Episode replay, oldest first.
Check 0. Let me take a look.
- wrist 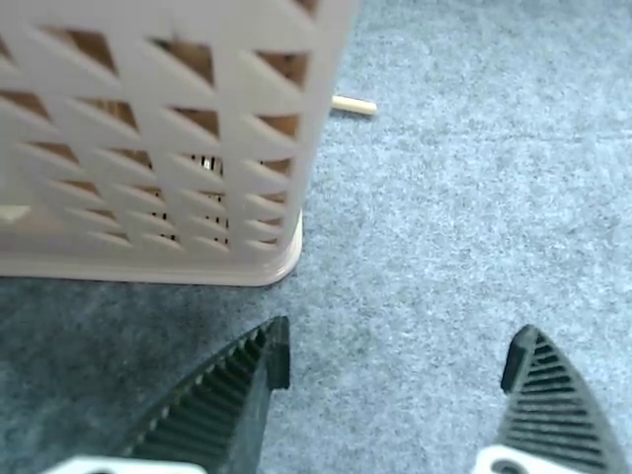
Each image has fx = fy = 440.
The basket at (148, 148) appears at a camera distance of 9.7cm.
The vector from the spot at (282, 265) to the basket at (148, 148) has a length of 8.5cm.
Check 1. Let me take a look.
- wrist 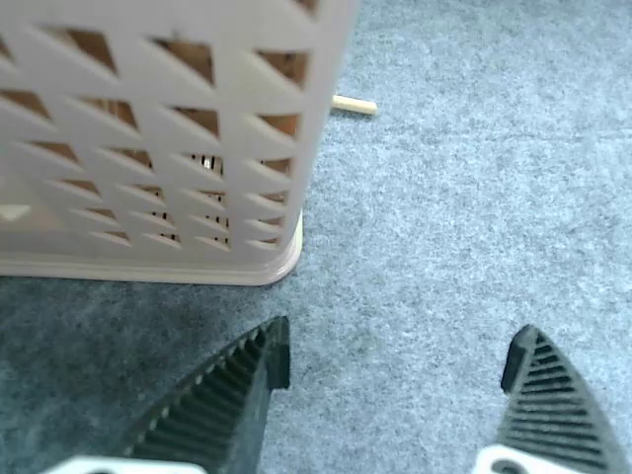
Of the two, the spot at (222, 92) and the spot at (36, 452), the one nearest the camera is the spot at (222, 92).
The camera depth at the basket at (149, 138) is 9.4cm.
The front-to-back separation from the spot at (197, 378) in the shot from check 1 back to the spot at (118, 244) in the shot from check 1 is 5.5cm.
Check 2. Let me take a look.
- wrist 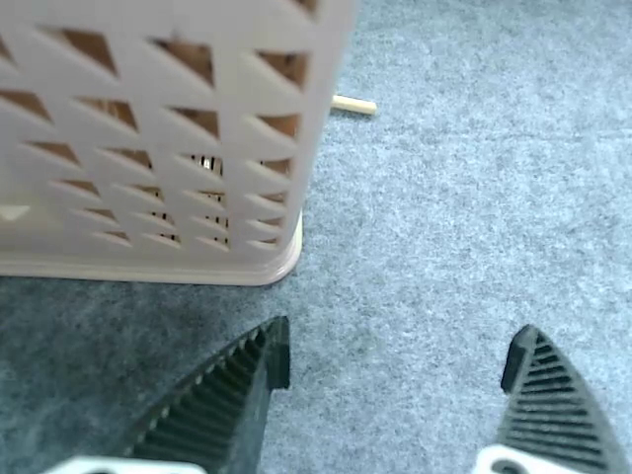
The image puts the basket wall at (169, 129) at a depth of 9.1cm.
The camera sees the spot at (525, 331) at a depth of 11.2cm.
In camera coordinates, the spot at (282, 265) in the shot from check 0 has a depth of 17.4cm.
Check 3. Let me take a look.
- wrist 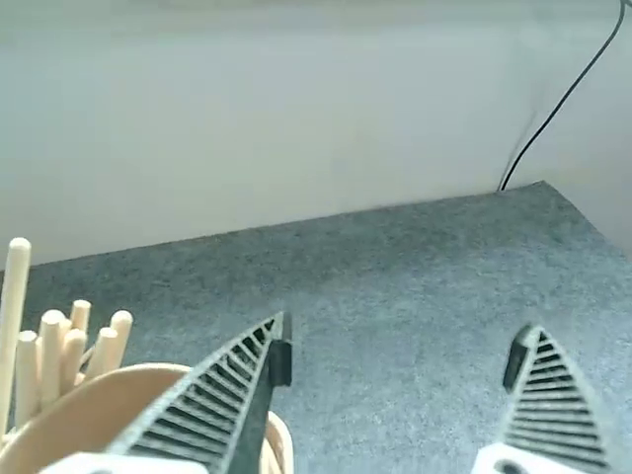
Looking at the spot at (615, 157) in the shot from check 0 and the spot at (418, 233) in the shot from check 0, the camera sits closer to the spot at (418, 233) in the shot from check 0.
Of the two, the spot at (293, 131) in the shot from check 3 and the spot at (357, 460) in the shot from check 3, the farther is the spot at (293, 131) in the shot from check 3.
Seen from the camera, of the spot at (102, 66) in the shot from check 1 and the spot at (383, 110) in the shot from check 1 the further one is the spot at (383, 110) in the shot from check 1.
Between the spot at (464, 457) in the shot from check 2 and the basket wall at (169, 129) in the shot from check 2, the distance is 15.1cm.
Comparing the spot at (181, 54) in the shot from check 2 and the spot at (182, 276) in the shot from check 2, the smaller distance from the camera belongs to the spot at (181, 54) in the shot from check 2.
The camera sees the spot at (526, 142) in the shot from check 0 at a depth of 22.8cm.
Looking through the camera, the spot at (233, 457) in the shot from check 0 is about 7.9cm away.
